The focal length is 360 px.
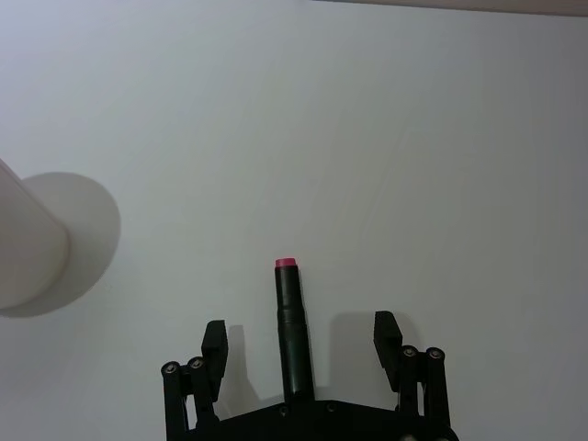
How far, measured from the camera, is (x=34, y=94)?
0.977 ft

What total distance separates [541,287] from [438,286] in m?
0.08

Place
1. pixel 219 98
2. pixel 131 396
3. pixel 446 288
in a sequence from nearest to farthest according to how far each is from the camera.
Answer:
pixel 131 396, pixel 446 288, pixel 219 98

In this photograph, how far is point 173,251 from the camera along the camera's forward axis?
0.26m

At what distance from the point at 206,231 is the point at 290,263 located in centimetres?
7.0

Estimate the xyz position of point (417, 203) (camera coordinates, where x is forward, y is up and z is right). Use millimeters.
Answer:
(285, 13, 96)

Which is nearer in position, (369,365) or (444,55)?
(369,365)

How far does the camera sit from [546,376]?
24.1 centimetres

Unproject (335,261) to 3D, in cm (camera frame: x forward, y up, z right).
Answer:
(26.1, -2.9, 2.9)

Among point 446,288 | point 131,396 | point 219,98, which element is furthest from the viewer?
point 219,98

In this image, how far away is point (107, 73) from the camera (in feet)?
1.01

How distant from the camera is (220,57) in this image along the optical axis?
12.60 inches

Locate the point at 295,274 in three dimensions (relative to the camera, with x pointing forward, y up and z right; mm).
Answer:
(236, -35, 0)

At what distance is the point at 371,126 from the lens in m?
0.31

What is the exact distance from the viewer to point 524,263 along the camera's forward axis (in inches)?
10.78

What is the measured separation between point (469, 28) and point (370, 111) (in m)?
0.15

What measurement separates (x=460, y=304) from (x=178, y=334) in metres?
0.20

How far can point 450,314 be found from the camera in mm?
257

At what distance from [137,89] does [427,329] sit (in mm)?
299

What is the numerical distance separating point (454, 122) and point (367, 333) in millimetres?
199

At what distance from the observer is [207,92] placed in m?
0.31

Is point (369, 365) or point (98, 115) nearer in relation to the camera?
point (369, 365)

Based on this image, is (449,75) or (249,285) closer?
(249,285)
